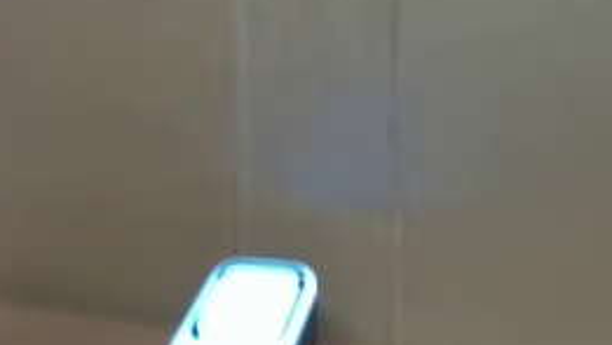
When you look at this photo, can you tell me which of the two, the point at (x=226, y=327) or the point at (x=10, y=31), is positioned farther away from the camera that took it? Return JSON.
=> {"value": "point at (x=10, y=31)"}
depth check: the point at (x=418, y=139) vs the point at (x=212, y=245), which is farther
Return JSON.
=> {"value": "point at (x=212, y=245)"}
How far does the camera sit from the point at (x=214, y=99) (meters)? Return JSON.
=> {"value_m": 0.700}
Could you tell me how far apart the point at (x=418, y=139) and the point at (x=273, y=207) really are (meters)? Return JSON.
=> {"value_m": 0.152}
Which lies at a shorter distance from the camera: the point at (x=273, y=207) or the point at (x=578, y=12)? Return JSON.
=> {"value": "point at (x=578, y=12)"}
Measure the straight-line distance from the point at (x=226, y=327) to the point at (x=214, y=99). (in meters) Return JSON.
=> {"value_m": 0.215}
